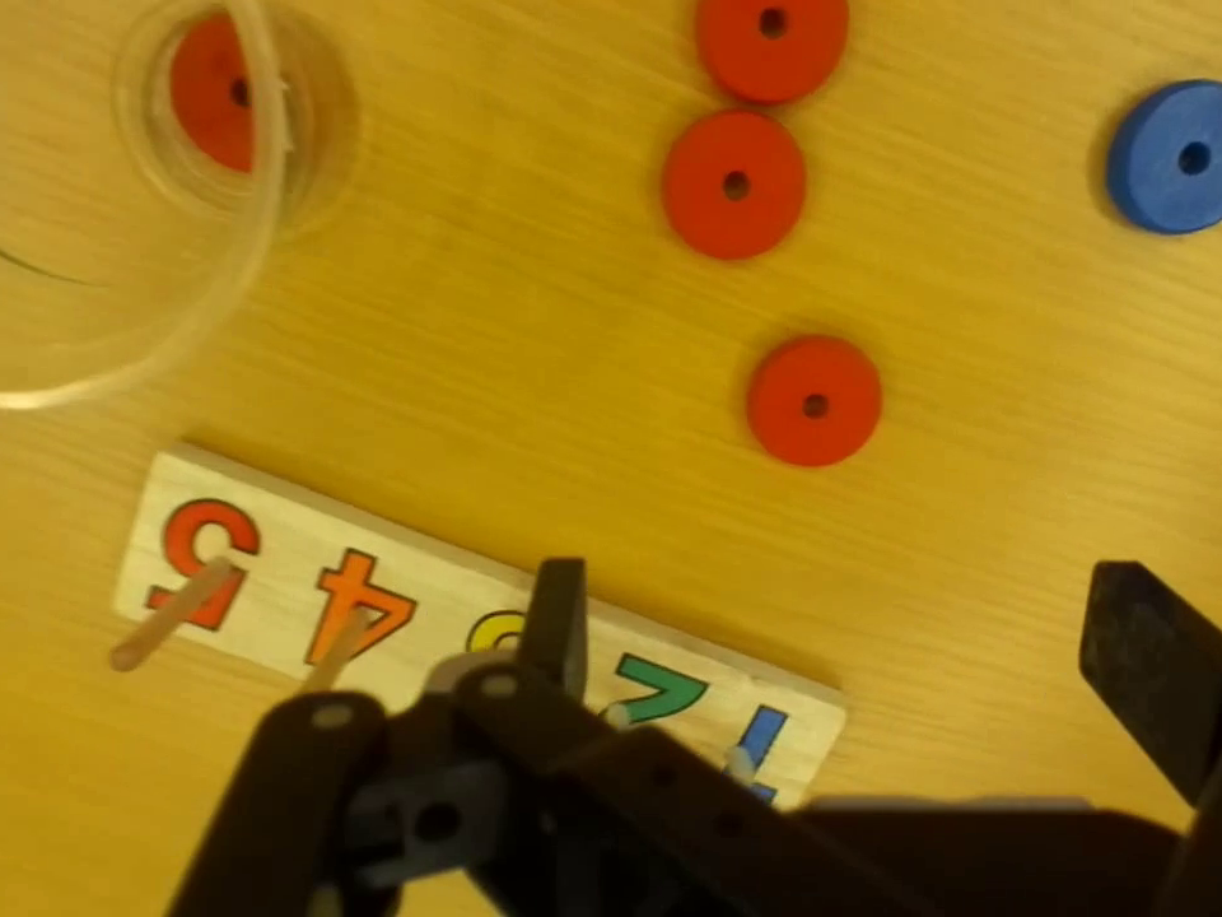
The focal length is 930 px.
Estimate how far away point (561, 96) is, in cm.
23.9
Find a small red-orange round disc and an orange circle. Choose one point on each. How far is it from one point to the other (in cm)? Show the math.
Small red-orange round disc: at (769, 40), depth ~ 22.8 cm
Orange circle: at (736, 170), depth ~ 23.6 cm
Difference across the image ~ 3.0 cm
Depth difference = 23.6 - 22.8 = 0.8 cm
Total distance = sqrt(difference across the image**2 + depth difference**2) = sqrt(3.0**2 + 0.8**2) = 3.1 cm
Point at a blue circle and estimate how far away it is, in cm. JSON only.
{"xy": [1188, 144], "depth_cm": 23.8}
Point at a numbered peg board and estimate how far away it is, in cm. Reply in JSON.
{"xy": [329, 558], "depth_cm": 26.9}
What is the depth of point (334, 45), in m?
0.23
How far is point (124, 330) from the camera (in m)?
0.26
